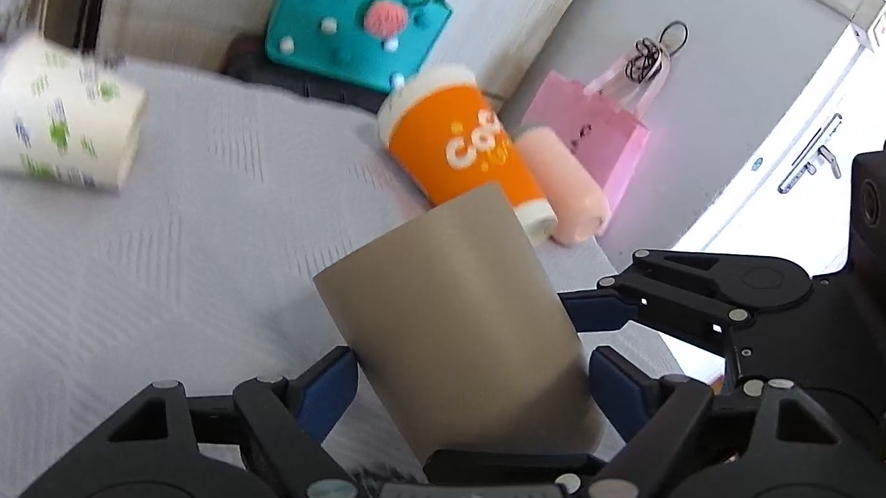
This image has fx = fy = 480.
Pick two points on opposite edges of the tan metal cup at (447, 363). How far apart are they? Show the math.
Real size: about 6.6 cm
Opposite edges: (380, 399), (560, 304)
Size in pixels = sqrt((560 - 380)^2 + (399 - 304)^2) = 204 px
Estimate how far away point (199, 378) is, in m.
0.163
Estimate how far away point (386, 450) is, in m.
0.187
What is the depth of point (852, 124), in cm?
75.0
